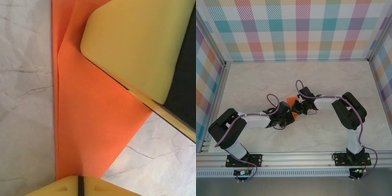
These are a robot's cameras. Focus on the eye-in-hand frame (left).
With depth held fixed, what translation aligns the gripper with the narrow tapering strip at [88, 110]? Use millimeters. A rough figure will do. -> right: 3, up: 31
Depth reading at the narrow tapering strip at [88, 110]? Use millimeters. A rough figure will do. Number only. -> 89
